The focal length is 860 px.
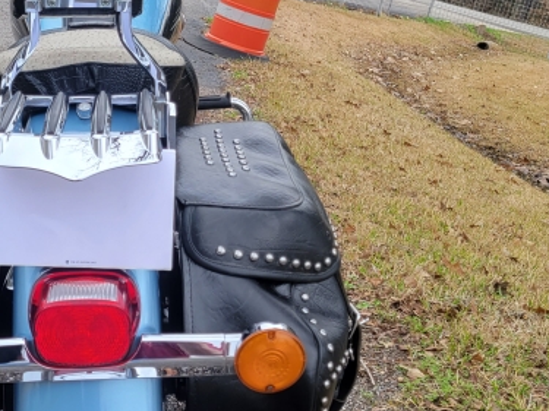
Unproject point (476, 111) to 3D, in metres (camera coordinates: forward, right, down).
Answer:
(9.88, 2.19, -1.04)

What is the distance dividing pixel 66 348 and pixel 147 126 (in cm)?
43

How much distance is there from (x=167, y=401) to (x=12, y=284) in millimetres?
976

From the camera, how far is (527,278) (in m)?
4.29

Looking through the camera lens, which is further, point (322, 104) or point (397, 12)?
point (397, 12)

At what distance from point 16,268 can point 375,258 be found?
2604mm

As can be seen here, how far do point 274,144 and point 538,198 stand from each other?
463 cm

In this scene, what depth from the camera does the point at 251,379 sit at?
1495 millimetres

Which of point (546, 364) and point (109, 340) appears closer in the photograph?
point (109, 340)

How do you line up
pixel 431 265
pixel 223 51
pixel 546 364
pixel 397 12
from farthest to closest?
pixel 397 12 > pixel 223 51 > pixel 431 265 > pixel 546 364

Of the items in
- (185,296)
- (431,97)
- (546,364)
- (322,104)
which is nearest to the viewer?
(185,296)

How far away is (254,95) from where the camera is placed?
688cm

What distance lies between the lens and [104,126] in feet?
4.96

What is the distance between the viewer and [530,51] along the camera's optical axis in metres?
19.4

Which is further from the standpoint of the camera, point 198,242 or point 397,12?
point 397,12

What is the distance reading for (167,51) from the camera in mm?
2876

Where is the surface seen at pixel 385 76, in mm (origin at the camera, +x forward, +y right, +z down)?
(10852, 1336, -1589)

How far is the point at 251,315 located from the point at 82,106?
1.92 ft

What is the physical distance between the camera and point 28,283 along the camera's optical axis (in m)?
1.60

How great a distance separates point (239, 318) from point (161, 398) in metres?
0.22

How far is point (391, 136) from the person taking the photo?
6.67 metres

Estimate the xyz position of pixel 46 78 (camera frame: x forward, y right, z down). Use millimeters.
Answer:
(1855, -507, -284)

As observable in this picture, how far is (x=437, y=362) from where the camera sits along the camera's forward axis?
3.31 meters
